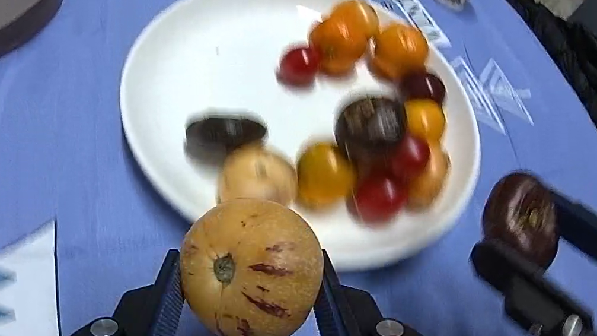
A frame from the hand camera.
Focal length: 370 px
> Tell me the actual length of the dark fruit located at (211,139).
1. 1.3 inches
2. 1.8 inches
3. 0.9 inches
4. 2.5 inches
2
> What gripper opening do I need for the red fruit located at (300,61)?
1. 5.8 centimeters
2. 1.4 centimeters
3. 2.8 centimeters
3
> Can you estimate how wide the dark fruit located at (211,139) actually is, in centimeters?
2.3 centimeters.
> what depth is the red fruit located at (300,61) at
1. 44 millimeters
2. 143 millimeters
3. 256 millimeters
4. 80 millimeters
3
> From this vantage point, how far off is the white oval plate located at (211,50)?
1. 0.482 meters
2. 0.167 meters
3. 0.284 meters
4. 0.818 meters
3
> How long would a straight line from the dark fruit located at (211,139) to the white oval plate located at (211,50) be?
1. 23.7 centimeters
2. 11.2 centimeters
2
